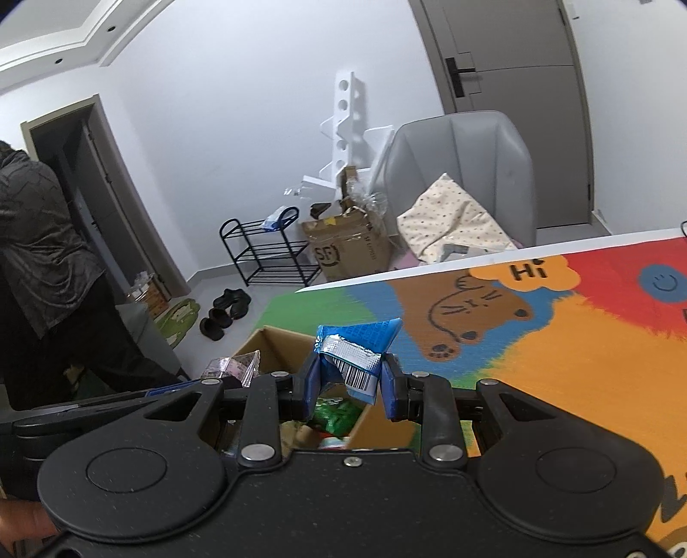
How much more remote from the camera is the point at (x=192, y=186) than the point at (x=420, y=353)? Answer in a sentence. The front-to-back separation from the point at (x=420, y=353) back to the point at (x=192, y=186) is 1.87 m.
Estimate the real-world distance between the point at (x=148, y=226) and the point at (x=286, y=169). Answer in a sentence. The point at (x=148, y=226) and the point at (x=286, y=169) sit about 1.38 m from each other.
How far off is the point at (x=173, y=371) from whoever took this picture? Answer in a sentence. The point at (x=173, y=371) lies at roughly 1.50 m from the camera.
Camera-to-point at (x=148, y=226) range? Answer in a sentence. The point at (x=148, y=226) sits 2.32 m from the camera.
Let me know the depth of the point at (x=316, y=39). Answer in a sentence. Seen from the camera, the point at (x=316, y=39) lies at a depth of 1.45 m.
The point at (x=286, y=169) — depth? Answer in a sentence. The distance between the lens and the point at (x=286, y=169) is 1.98 m.
